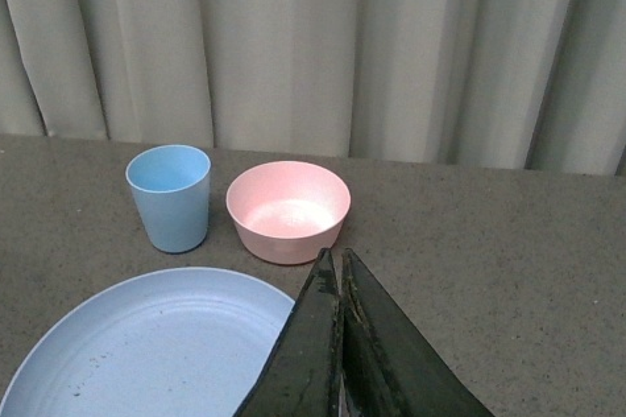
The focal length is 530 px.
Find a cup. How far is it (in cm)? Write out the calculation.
Pixel: (166, 176)
Endpoints: (168, 145), (168, 252)
Size in the image = 252 - 145 = 107 px
Physical size ~ 10.3 cm
Distance = focal length * physical size / size in the image = 530 * 10.3 / 107 = 51.0 cm
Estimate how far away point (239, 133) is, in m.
0.67
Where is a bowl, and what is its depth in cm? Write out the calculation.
Pixel: (289, 206)
Endpoints: (229, 213), (345, 213)
Size in the image = 345 - 229 = 116 px
Physical size ~ 11.3 cm
Distance = focal length * physical size / size in the image = 530 * 11.3 / 116 = 51.6 cm
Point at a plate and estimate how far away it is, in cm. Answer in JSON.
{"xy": [152, 364], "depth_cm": 39.7}
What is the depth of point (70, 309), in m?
0.45
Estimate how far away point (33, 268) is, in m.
0.49
